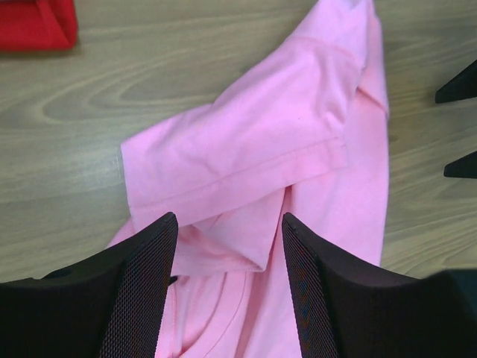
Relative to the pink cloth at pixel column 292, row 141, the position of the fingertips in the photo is lower.
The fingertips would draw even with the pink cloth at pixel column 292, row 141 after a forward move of 8 centimetres.
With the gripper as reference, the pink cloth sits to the right.
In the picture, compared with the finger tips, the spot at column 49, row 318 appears lower.
